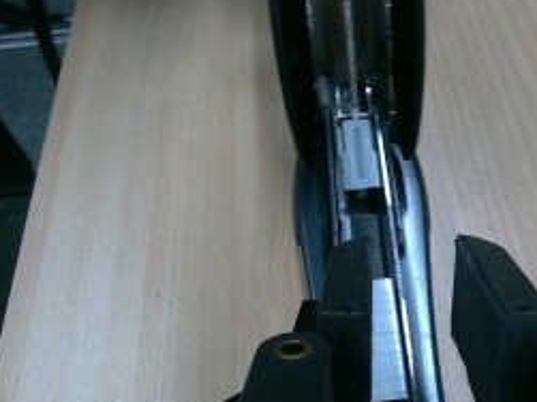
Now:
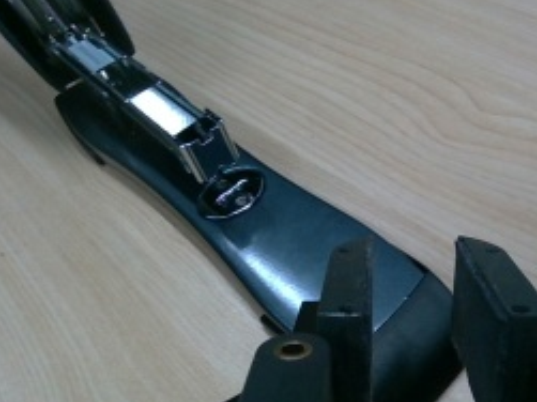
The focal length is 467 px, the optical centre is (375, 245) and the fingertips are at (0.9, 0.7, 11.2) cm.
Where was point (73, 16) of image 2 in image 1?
[373, 68]
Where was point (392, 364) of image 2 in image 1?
out of view
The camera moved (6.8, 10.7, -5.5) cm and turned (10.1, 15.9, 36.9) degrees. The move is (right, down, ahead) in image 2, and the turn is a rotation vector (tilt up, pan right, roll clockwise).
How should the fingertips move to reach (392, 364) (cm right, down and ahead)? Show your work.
In image 1: out of view, so can't triangulate
Estimated depth ≈ 14.0 cm
Right of the camera = (x − centre x) × depth ÷ focal length = (392 − 375) × 14.0 ÷ 467 = 0.5 cm
Down from the camera = (y − centre y) × depth ÷ focal length = (364 − 245) × 14.0 ÷ 467 = 3.6 cm
From the fingertips = (right, down, depth) − fingertips = (0.5, 3.6, 14.0) − (0.9, 0.7, 11.2) = (-0.4, 2.9, 2.8) cm
Would closing now pinch that exact spot? no
